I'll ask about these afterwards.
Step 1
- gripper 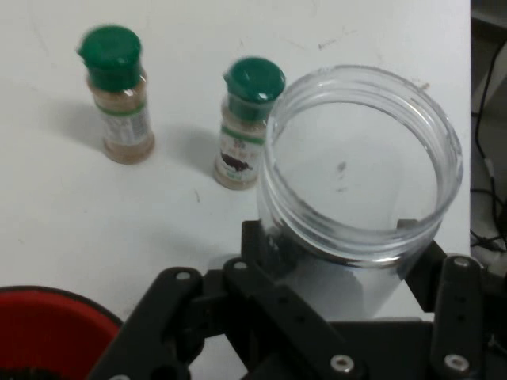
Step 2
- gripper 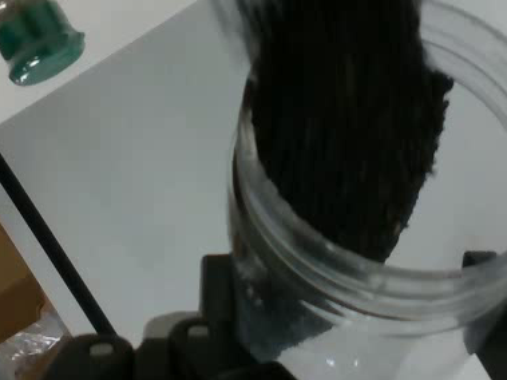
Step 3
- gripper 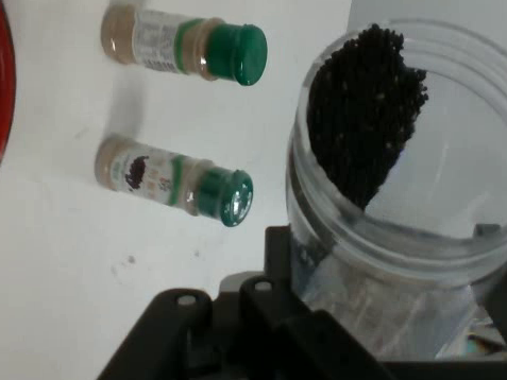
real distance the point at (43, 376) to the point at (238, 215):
169 millimeters
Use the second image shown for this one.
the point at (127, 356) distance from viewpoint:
138 millimeters
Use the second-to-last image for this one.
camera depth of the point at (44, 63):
350 millimeters
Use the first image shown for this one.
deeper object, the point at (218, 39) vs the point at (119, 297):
the point at (218, 39)
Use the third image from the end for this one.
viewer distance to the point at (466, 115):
436 millimeters
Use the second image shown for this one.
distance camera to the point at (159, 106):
1041 millimeters
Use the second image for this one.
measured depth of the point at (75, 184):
1079 millimeters
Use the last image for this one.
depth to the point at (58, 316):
437 millimeters
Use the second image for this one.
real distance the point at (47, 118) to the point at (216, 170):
240 millimeters
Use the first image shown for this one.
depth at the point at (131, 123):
331 millimeters
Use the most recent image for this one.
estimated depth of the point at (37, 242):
406 millimeters
